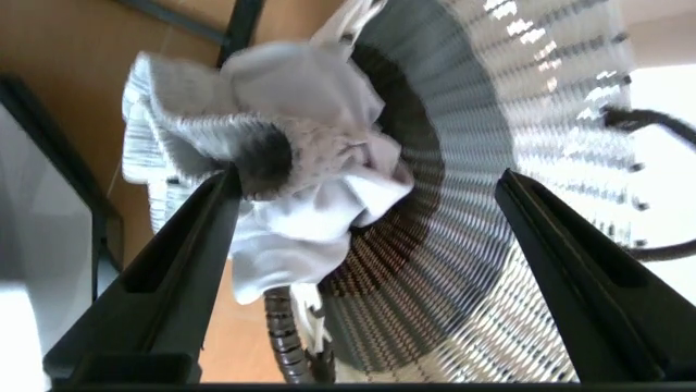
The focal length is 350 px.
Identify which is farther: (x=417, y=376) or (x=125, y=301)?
(x=417, y=376)

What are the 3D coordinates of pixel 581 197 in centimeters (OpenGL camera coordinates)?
(25.5, -0.3, -37.9)

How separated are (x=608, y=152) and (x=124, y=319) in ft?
1.348

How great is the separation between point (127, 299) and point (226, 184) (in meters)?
0.060

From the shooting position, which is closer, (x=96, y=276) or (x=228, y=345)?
(x=96, y=276)

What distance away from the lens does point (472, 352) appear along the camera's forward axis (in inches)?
18.23

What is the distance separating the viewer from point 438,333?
1.654 ft

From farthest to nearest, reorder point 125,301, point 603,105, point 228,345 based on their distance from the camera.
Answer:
point 228,345
point 603,105
point 125,301

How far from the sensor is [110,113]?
1.697 ft

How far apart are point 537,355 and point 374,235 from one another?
1.181 ft

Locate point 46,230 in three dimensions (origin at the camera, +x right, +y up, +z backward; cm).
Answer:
(-31.4, -3.7, -36.3)

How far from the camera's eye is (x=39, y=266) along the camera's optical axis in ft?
1.218

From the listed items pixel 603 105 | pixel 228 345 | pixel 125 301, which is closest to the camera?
pixel 125 301

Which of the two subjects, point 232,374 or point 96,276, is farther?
point 232,374

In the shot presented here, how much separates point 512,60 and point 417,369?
416mm

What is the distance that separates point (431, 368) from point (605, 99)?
381mm

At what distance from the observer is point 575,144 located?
375 mm

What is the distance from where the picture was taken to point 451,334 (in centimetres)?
49.2

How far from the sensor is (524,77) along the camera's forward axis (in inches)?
15.88

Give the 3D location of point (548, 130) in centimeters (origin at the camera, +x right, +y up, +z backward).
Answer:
(23.2, 7.4, -40.2)

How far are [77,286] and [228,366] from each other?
1.226 ft

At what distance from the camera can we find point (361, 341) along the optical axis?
1.750 feet

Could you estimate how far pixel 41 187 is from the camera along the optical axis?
13.75 inches
